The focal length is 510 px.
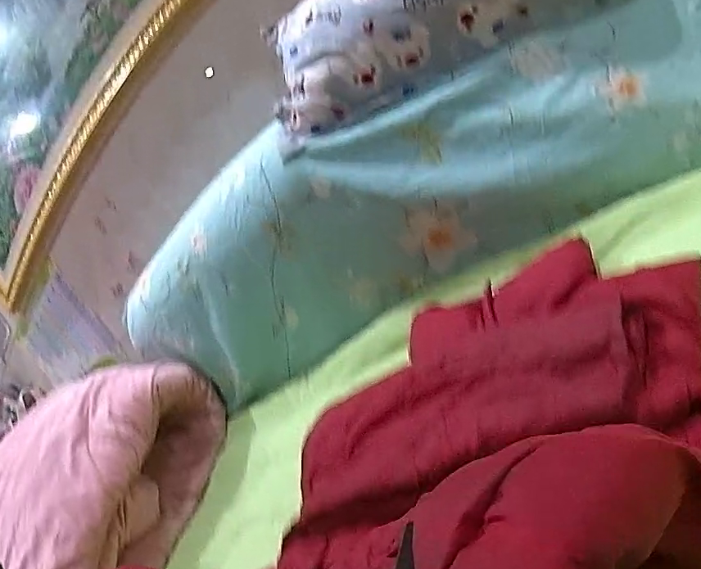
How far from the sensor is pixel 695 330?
0.314 metres

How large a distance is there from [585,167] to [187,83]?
0.819 meters

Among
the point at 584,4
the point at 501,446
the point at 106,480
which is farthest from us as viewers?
the point at 106,480

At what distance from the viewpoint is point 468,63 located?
642 mm

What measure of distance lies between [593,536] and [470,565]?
24 millimetres

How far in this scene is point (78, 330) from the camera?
1.486 metres

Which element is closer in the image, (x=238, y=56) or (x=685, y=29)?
(x=685, y=29)

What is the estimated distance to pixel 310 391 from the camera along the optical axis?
2.747 ft

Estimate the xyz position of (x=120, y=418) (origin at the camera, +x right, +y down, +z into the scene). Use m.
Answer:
(-0.413, 0.207, 0.803)

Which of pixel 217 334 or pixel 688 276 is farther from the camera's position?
pixel 217 334

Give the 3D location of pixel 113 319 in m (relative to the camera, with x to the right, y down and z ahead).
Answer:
(-0.717, 0.066, 1.403)

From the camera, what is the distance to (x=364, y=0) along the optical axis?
25.28 inches

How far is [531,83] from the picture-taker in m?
0.598

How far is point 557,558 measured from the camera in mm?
69

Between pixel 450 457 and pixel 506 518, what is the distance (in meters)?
0.303

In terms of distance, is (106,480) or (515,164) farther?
(106,480)

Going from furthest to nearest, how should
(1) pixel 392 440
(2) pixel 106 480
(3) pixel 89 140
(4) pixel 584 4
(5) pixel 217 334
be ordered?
(3) pixel 89 140, (5) pixel 217 334, (2) pixel 106 480, (4) pixel 584 4, (1) pixel 392 440

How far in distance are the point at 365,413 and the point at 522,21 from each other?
0.540m

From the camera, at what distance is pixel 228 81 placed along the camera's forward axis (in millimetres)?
966

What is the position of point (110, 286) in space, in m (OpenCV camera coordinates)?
(-0.695, -0.029, 1.344)

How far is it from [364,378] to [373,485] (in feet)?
1.106

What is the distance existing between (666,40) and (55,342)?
1840 millimetres

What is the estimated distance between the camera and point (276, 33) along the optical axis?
0.830m
